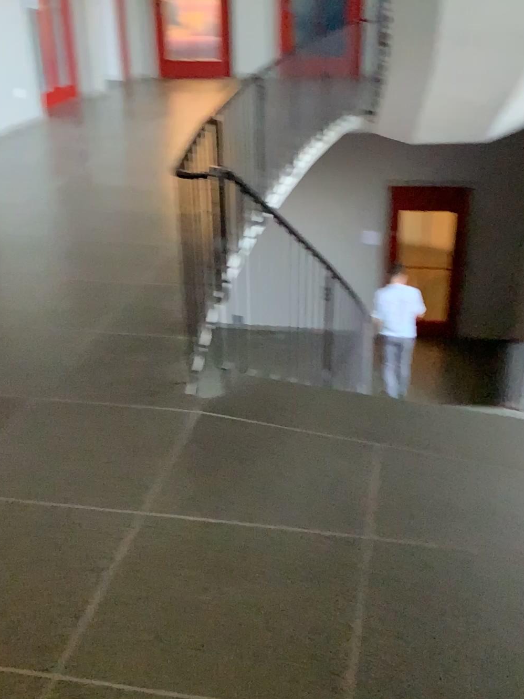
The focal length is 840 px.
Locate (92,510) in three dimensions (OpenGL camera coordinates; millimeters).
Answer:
(-547, -517, -2690)

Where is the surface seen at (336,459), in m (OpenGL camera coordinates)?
(0.26, -0.39, -2.97)

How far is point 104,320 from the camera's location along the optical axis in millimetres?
4093

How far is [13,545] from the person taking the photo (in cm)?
252

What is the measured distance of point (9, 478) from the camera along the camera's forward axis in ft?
9.36

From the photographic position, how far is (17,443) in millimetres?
3066

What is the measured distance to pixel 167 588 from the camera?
235cm

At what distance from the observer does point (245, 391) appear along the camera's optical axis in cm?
340

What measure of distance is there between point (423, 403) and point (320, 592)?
1247 millimetres

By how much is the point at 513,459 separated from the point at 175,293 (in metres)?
2.06

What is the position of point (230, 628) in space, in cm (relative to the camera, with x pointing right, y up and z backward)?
(-8, -73, -220)

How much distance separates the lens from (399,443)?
10.0 feet

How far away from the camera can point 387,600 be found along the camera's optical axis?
7.51ft

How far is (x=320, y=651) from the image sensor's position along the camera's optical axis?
2123 mm

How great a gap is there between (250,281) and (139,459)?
1.87 metres

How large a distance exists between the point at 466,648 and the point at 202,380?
1720 millimetres
